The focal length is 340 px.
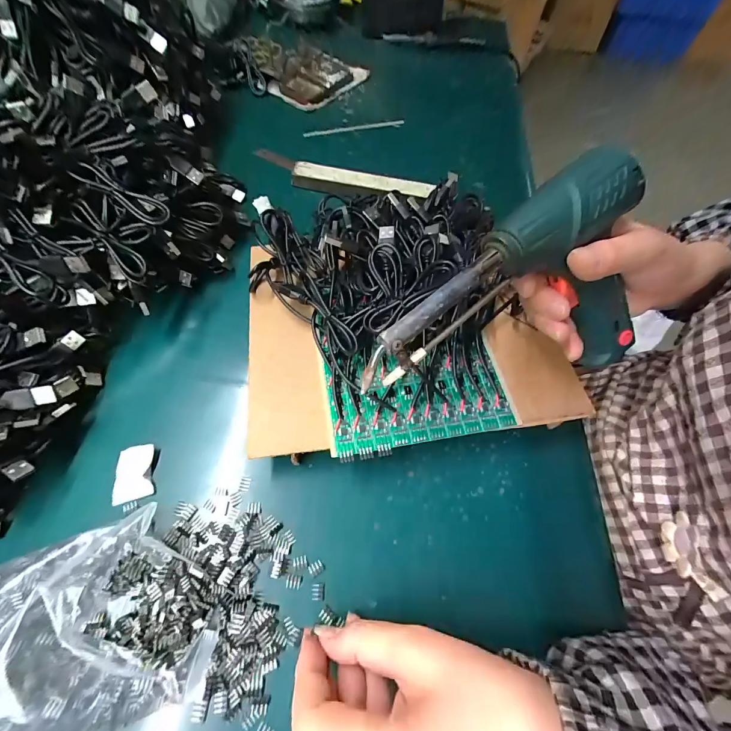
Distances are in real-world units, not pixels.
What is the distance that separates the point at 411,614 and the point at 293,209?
432 millimetres

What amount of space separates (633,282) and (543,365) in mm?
83

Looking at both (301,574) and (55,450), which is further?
(55,450)

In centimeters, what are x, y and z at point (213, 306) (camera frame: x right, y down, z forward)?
(-15.1, -5.9, 34.1)

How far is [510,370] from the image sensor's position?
27.3 cm

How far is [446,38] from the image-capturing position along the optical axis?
67.2 centimetres

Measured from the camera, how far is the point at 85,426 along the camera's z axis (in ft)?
0.925

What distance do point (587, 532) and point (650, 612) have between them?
71mm

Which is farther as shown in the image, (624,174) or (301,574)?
(301,574)

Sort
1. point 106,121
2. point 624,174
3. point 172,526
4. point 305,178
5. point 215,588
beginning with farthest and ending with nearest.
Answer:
point 305,178, point 106,121, point 172,526, point 215,588, point 624,174

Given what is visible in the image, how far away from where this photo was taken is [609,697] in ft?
0.536

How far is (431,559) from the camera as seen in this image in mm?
240

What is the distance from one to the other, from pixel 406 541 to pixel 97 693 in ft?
0.645

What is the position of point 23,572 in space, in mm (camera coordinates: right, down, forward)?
(-209, 127, 210)

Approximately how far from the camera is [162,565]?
0.222 meters

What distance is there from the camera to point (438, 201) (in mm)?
318

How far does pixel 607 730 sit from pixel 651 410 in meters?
0.219

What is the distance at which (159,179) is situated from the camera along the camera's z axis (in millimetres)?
315

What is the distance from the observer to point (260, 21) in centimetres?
64.9

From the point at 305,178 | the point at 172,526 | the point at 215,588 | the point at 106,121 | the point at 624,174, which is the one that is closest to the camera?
the point at 624,174

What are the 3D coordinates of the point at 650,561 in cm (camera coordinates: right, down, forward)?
(22.2, 15.3, 27.2)

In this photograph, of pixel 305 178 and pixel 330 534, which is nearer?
pixel 330 534

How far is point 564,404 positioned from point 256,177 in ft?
1.409
